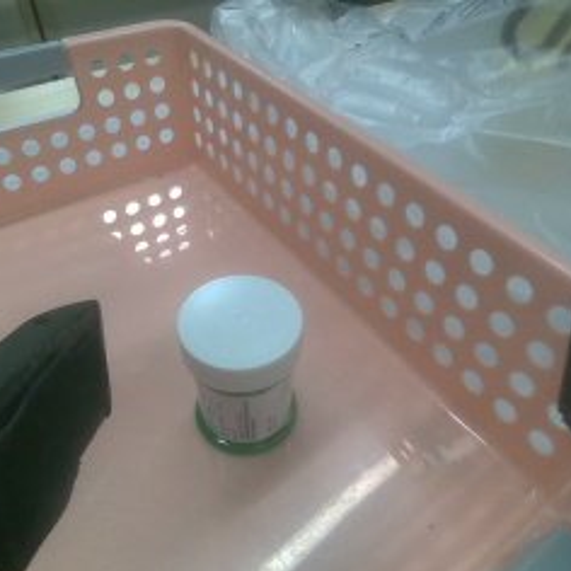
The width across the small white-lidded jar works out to 3.3 cm.
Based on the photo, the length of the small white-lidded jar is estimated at 6.5 cm.
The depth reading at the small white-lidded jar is 16.9 cm.
